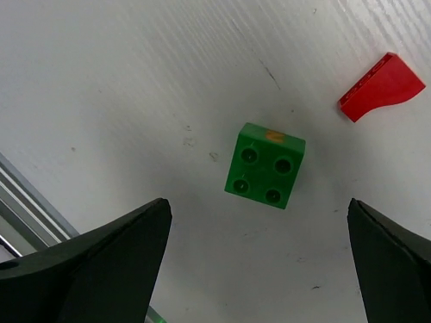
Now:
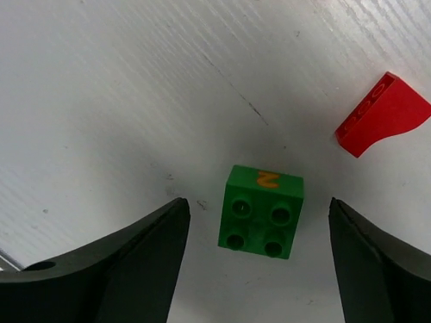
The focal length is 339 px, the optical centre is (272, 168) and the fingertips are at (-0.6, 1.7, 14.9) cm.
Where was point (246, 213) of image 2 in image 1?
[253, 161]
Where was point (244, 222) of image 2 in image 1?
[250, 169]
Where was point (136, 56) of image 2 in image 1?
[173, 16]
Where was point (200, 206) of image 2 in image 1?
[211, 158]
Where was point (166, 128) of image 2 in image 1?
[191, 84]
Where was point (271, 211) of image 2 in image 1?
[274, 161]
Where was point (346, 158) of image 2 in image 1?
[344, 125]
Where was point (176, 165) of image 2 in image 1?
[195, 118]
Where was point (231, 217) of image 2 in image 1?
[239, 164]
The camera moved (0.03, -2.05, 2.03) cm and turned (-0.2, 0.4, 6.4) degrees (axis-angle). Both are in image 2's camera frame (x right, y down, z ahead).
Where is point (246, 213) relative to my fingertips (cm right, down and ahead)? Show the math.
In image 1: (253, 161)
Lens distortion: small
With the camera's turn undone = (253, 161) rotated by (0.2, -0.4, -6.4) degrees = (250, 162)
Parallax in y = 162 - 213 = -51 px
Pixels from centre = 162 - 168 = -6 px
Depth = (focal length * move down - pixels from centre * move ahead) / parallax = (339 * (-2.05) - (-6) * 2.03) / (-51) = (-694.95 - (-12.18)) / (-51) = -682.77 / (-51) = 13.4 cm
Right of the camera = (x - centre x) * depth / focal length = (246 - 272) * 13.4 / 339 = -1.0 cm
Down from the camera = (y - centre y) * depth / focal length = (213 - 168) * 13.4 / 339 = 1.8 cm
Offset = (right, down, depth) - fingertips = (-1.0, 1.8, 13.4) - (-0.6, 1.7, 14.9) = (-0.4, 0.1, -1.5) cm
If I closed now, would that point be between the fingertips? maybe
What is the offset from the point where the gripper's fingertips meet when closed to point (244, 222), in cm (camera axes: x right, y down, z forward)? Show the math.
In image 1: (250, 169)
Lens distortion: small
With the camera's turn undone = (250, 169) rotated by (0.2, -0.4, -6.4) degrees = (248, 170)
Parallax in y = 170 - 222 = -52 px
Pixels from centre = 170 - 168 = 2 px
Depth = (focal length * move down - pixels from centre * move ahead) / parallax = (339 * (-2.05) - 2 * 2.03) / (-52) = (-694.95 - 4.06) / (-52) = -699.01 / (-52) = 13.4 cm
Right of the camera = (x - centre x) * depth / focal length = (244 - 272) * 13.4 / 339 = -1.1 cm
Down from the camera = (y - centre y) * depth / focal length = (222 - 168) * 13.4 / 339 = 2.1 cm
Offset = (right, down, depth) - fingertips = (-1.1, 2.1, 13.4) - (-0.6, 1.7, 14.9) = (-0.5, 0.4, -1.5) cm
If I closed now, would that point be between the fingertips? yes
